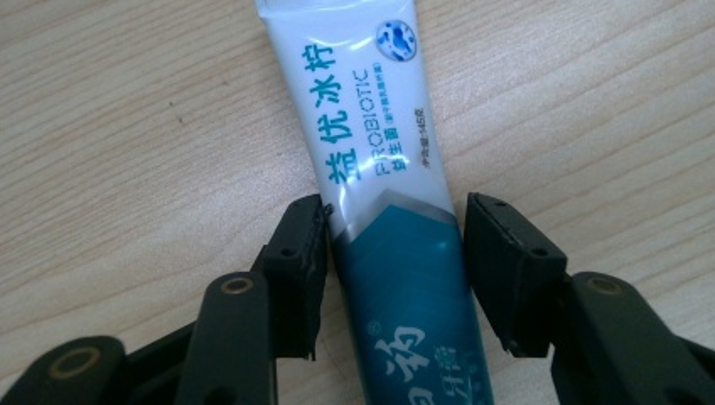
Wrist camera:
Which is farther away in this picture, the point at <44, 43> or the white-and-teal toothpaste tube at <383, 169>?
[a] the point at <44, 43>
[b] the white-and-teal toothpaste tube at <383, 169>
a

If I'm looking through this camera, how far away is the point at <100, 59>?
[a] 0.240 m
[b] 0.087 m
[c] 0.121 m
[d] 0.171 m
c

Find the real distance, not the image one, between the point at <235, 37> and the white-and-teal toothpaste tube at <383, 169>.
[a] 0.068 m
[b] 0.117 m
a

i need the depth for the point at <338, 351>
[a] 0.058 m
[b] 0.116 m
b

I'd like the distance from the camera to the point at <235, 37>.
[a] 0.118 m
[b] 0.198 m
a

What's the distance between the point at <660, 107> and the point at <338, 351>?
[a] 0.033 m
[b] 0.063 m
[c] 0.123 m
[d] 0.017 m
c

